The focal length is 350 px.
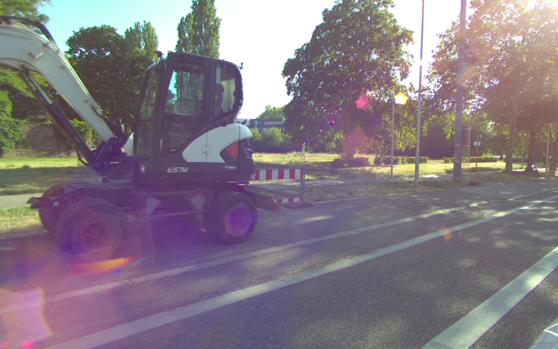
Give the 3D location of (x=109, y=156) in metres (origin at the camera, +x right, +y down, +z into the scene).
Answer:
(-2.61, -0.27, 5.34)

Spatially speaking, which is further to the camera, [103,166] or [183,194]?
[183,194]

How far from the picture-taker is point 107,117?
5.40 meters

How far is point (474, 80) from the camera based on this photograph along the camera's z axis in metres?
24.0

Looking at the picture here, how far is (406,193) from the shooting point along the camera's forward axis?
517 inches

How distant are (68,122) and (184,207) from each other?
7.41 ft

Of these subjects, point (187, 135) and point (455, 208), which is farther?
point (455, 208)

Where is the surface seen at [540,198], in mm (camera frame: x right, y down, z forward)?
(9844, 864, 13336)

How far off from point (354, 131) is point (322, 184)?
577 inches

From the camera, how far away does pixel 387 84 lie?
31388mm

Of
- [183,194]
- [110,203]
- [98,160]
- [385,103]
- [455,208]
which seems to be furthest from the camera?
[385,103]

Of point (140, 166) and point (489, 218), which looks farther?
point (489, 218)

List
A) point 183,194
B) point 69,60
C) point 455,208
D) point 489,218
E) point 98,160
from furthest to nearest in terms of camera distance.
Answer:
point 455,208, point 489,218, point 183,194, point 98,160, point 69,60

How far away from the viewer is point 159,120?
16.1 feet

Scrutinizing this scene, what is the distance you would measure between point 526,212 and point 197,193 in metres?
9.50

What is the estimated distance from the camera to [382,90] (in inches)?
1297

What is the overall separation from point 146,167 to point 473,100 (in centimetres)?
2803

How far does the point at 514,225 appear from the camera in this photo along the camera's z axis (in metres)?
8.01

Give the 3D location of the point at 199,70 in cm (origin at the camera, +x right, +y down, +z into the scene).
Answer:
(-119, -150, 515)

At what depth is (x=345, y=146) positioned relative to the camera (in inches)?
1155

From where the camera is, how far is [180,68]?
496 centimetres

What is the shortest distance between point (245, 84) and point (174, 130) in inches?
53.2

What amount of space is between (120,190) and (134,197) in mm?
224
